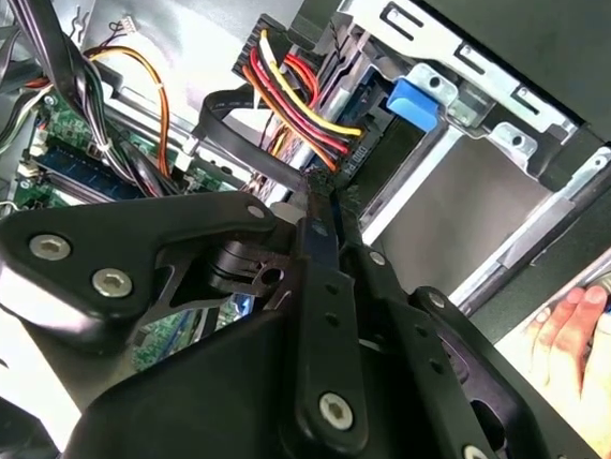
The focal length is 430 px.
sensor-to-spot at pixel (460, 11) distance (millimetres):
113
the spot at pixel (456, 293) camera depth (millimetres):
167
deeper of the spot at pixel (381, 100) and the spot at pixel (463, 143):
spot at pixel (463, 143)
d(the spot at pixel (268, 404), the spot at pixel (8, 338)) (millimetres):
43
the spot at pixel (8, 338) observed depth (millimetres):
66
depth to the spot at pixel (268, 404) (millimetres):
67
